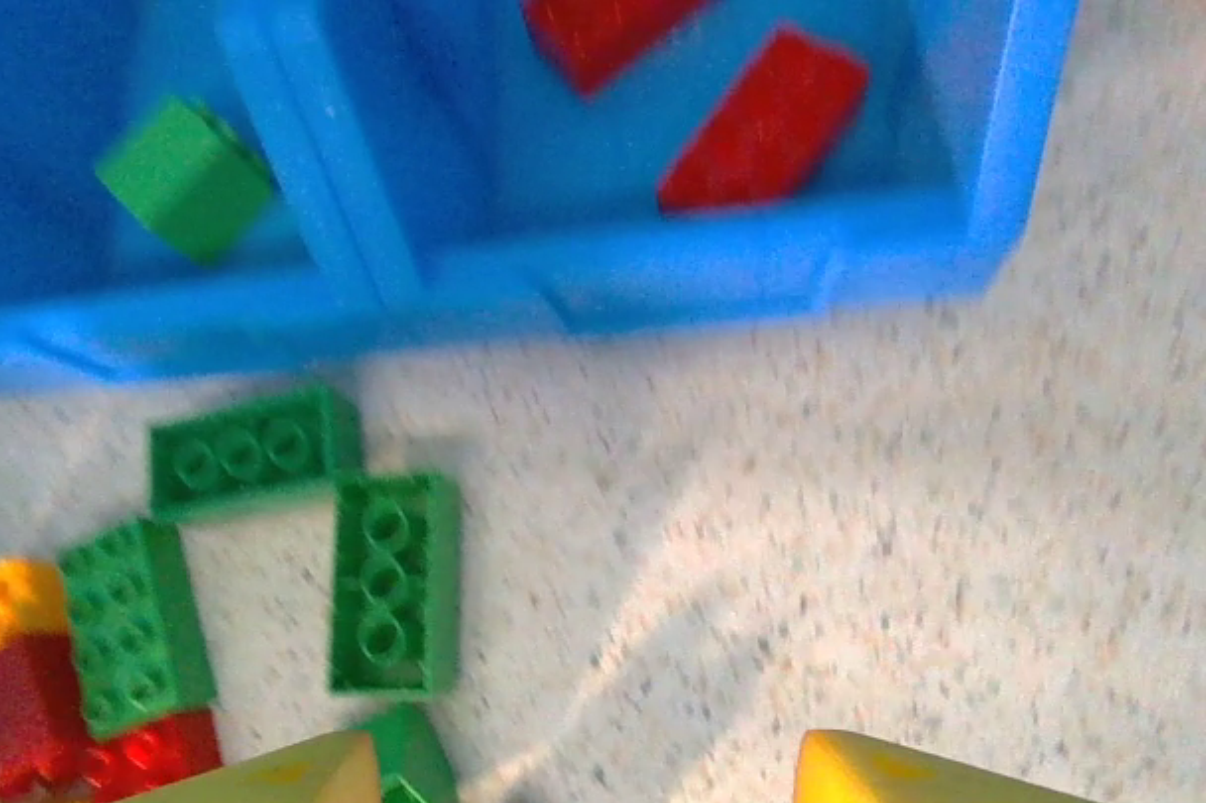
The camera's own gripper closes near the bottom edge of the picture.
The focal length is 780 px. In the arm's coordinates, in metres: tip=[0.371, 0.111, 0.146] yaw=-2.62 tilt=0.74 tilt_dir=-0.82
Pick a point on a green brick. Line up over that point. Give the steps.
Green brick: pixel (141, 655)
Going straight down, the gripper lands at: (678, 723)
Error right in the image ≈ -0.159 m
Error up in the image ≈ 0.020 m
Image right, in the arm's axes = (cos(yaw), sin(yaw)) = (cos(-2.62), sin(-2.62)) = (-0.867, -0.498)
Image up, in the arm's axes = (-sin(yaw), cos(yaw)) = (0.498, -0.867)
Move = error right × image right + error up × image up = -0.159 × (-0.867, -0.498) + 0.020 × (0.498, -0.867) = (0.148, 0.062) m
Target = tip + move = (0.371, 0.111) + (0.148, 0.062) = (0.519, 0.173) m
Distance to move = √(0.148² + 0.062²) = 0.160 m
Lined up before the move (within 0.02 m)? 0.160 ≥ 0.02, so no
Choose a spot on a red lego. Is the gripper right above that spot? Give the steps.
Red lego: pixel (790, 108)
Going straight down, the gripper lands at: (678, 723)
Error right in the image ≈ 0.042 m
Error up in the image ≈ 0.172 m
Image right, in the arm's axes = (cos(yaw), sin(yaw)) = (cos(-2.62), sin(-2.62)) = (-0.867, -0.498)
Image up, in the arm's axes = (-sin(yaw), cos(yaw)) = (0.498, -0.867)
Move = error right × image right + error up × image up = 0.042 × (-0.867, -0.498) + 0.172 × (0.498, -0.867) = (0.049, -0.170) m
Target = tip + move = (0.371, 0.111) + (0.049, -0.170) = (0.420, -0.059) m
Distance to move = √(0.049² + (-0.170)²) = 0.177 m
Lined up (within 0.02 m)? 0.177 ≥ 0.02, so no
